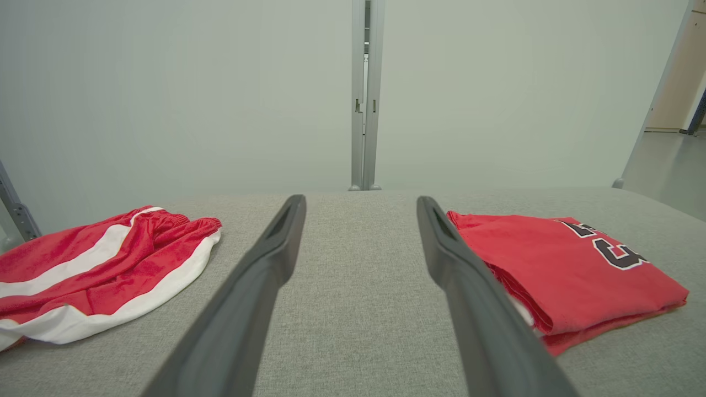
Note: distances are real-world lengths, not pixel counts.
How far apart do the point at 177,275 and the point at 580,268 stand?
1.430ft

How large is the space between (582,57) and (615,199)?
20.25 inches

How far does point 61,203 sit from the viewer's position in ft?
2.54

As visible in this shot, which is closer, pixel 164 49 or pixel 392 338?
pixel 392 338

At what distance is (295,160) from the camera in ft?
2.67

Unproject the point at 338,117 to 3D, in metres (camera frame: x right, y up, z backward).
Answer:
(-0.042, 0.207, -0.776)

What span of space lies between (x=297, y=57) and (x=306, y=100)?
11.1cm

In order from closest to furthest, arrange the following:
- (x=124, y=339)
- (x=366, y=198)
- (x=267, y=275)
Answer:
1. (x=267, y=275)
2. (x=124, y=339)
3. (x=366, y=198)

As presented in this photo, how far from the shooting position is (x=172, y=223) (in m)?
0.36

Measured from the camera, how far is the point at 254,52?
0.68 meters

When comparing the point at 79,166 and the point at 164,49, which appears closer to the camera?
the point at 164,49

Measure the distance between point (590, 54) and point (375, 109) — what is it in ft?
2.21

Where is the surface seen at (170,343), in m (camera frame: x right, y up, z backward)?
(-0.166, -0.139, -0.235)

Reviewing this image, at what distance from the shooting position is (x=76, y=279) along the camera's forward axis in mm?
268

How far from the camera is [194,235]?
33.3 centimetres

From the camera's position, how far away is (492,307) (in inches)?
2.51

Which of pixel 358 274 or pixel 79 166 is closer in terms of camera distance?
pixel 358 274

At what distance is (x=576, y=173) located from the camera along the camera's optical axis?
37.41 inches

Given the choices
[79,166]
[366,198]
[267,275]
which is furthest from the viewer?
[79,166]

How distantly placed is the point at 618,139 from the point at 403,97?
80.3 cm

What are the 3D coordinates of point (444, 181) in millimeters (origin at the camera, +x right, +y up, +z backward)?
(306, 29, -903)

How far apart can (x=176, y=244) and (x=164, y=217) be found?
5.8 centimetres

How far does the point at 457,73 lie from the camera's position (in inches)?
29.96
